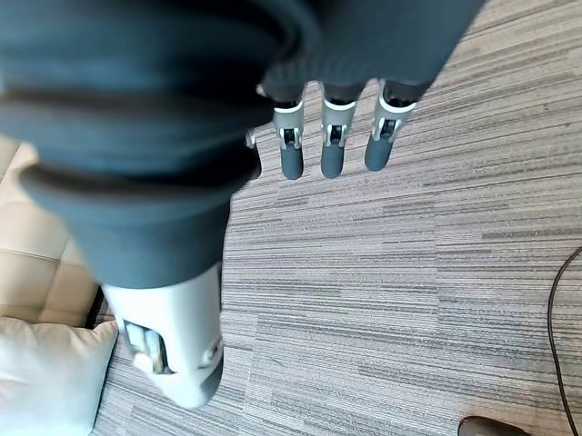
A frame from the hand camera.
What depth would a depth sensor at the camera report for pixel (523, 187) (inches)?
That's 21.3 inches.

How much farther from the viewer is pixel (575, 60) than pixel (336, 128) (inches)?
My estimate is 16.1 inches.

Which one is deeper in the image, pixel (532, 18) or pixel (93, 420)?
pixel (93, 420)

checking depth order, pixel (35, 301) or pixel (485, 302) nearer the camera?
Pretty sure it's pixel (485, 302).

